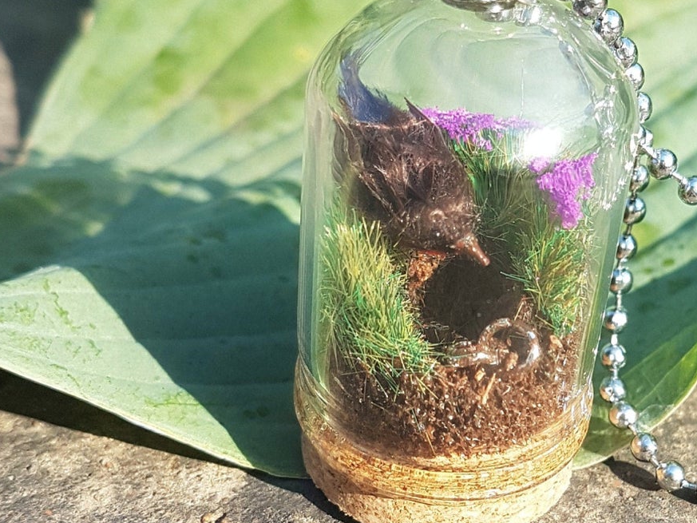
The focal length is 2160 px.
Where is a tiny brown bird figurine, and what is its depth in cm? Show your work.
Position in the image: (406, 172)
Edge pixels: (342, 65), (479, 264)
Size in pixels = √((479 - 342)² + (264 - 65)²) = 242 px
True size ≈ 1.7 cm
Depth = focal length × true size / size in pixels = 2160 × 1.7 / 242 = 15.2 cm
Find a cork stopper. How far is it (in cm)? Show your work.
Position in the image: (439, 479)
Edge pixels: (306, 469), (566, 485)
Size in pixels = √((566 - 306)² + (485 - 469)²) = 260 px
True size ≈ 1.9 cm
Depth = focal length × true size / size in pixels = 2160 × 1.9 / 260 = 15.8 cm
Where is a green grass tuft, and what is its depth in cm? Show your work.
Position in the image: (529, 237)
Edge pixels: (471, 146), (576, 322)
Size in pixels = √((576 - 471)² + (322 - 146)²) = 205 px
True size ≈ 1.5 cm
Depth = focal length × true size / size in pixels = 2160 × 1.5 / 205 = 15.8 cm
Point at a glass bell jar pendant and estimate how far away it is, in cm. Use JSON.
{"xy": [457, 243], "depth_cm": 15.3}
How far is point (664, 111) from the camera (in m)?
0.199
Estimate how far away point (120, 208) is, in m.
0.189
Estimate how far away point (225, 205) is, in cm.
18.9
